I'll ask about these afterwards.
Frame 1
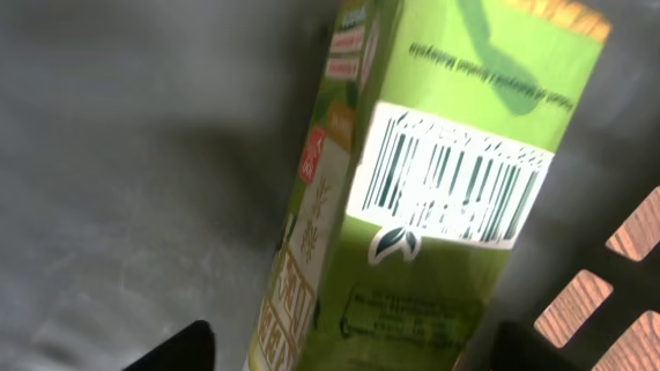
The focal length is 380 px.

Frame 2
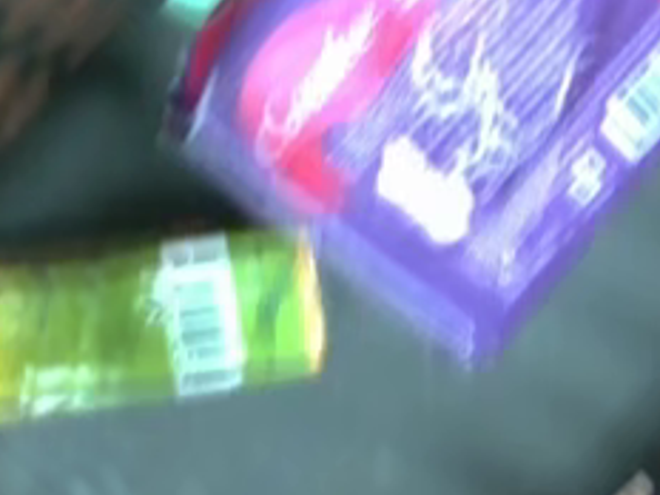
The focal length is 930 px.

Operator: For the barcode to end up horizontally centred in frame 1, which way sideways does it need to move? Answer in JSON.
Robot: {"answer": "left"}
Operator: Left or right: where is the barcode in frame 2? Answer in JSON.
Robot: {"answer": "left"}
